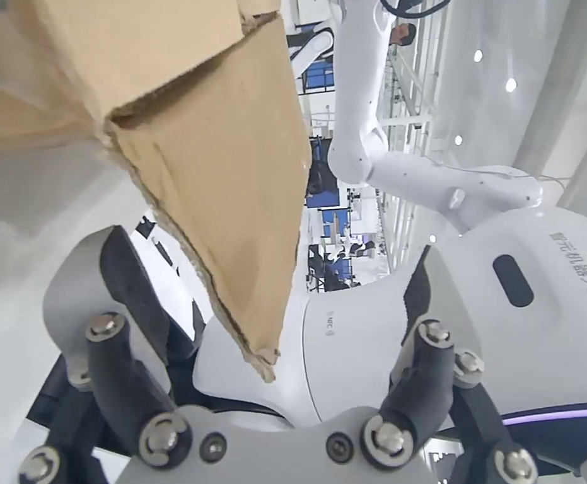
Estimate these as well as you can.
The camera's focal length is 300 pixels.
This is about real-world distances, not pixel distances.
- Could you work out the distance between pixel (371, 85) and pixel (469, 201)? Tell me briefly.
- approx 265 millimetres
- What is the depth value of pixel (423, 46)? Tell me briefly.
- Somewhere near 6875 millimetres.
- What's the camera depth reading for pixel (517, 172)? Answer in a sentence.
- Pixel (517, 172) sits about 511 millimetres away.
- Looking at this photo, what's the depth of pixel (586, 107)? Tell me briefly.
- Roughly 4980 millimetres.
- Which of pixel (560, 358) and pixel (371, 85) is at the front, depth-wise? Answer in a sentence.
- The nearer one is pixel (560, 358).
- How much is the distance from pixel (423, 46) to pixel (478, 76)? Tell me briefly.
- approx 1426 millimetres
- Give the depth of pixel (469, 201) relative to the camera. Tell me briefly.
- Approximately 540 millimetres.
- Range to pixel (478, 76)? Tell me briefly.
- 6626 millimetres from the camera.
